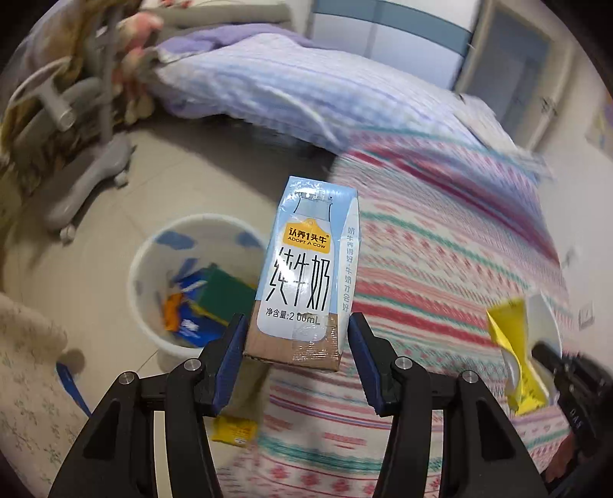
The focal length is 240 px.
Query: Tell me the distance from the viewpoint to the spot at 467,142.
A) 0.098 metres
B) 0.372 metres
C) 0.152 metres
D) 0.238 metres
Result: B
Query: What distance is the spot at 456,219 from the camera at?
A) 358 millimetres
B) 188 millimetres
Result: A
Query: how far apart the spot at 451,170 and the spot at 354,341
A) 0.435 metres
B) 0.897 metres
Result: A
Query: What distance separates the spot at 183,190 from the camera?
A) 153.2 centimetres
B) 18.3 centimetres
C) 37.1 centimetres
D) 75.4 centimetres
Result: D
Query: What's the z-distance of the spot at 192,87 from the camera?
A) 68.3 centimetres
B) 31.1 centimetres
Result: A
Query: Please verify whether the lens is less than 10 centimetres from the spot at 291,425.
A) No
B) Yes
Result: A
